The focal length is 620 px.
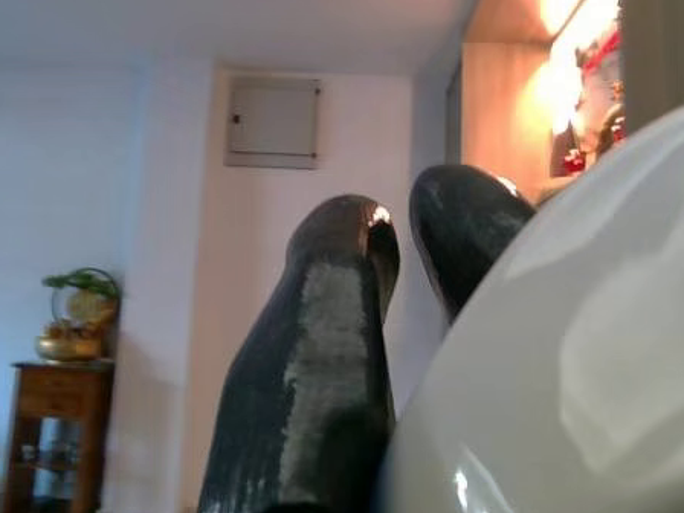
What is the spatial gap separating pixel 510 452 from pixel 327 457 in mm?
30

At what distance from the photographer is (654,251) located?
0.072m

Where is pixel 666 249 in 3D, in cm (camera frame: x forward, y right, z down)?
(7.1, 3.7, -0.1)

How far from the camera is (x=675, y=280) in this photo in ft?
0.230

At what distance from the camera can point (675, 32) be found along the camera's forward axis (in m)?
0.889

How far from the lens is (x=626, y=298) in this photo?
0.241 ft

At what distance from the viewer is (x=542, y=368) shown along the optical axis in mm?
77

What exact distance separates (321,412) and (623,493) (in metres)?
0.048

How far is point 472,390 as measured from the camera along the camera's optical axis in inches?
3.30

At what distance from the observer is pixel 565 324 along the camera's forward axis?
76mm

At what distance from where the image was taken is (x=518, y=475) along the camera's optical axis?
0.076 m

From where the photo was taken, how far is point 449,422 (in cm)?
8.4

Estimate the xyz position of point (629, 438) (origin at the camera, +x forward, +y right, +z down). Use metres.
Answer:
(0.070, 0.031, 0.020)

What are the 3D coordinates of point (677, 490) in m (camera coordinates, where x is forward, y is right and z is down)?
(0.066, 0.034, 0.024)
